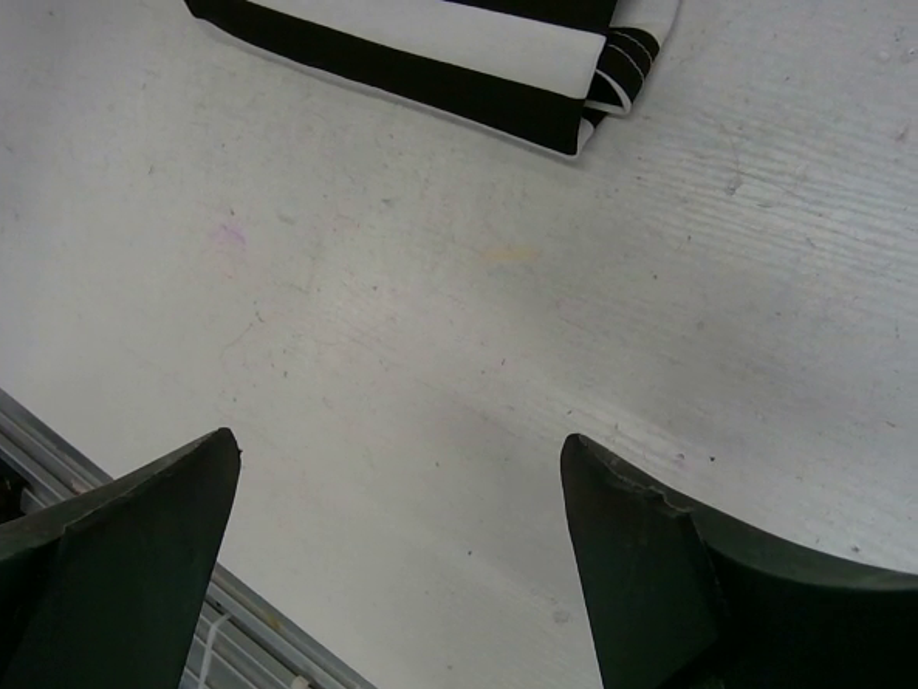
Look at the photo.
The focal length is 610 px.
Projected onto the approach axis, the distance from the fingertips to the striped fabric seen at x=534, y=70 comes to 13.2 cm.
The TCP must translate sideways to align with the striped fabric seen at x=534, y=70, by 4.4 cm right.
